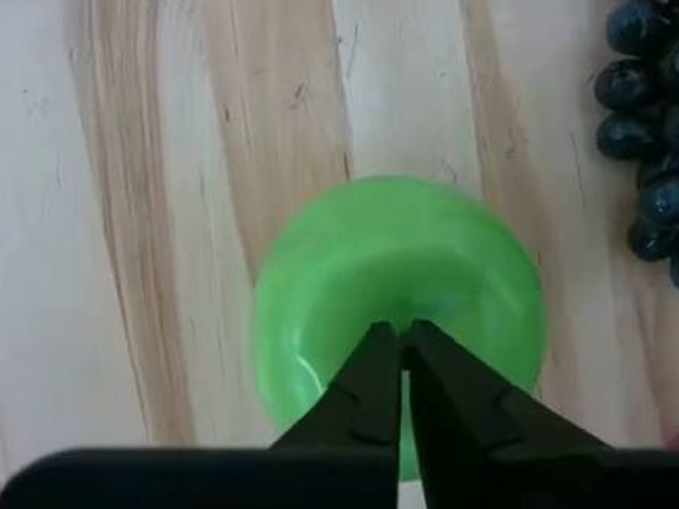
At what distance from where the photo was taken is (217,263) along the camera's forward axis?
0.578ft

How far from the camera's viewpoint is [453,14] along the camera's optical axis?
170 mm

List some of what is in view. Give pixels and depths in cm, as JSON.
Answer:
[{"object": "green apple", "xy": [396, 313], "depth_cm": 11.2}]

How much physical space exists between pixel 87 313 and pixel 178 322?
0.100 ft

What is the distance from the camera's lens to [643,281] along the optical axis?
18.7 centimetres

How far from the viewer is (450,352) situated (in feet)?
0.287

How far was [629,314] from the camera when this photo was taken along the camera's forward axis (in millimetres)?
189

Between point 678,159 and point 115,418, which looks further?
point 115,418

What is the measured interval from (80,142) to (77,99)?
14mm

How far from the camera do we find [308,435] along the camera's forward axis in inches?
2.38

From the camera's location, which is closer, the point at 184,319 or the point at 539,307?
the point at 539,307

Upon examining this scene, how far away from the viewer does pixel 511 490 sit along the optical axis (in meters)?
0.052

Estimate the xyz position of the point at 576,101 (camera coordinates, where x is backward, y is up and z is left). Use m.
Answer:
(-0.177, 0.055, -0.084)

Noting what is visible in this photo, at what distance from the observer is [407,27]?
17.0 cm

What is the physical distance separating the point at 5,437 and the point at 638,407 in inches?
9.19

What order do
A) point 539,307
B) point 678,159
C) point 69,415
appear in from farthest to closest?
point 69,415 → point 678,159 → point 539,307

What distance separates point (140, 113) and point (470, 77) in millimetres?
112

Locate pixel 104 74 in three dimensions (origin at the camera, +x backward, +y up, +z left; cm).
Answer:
(-16.6, 5.8, 7.6)
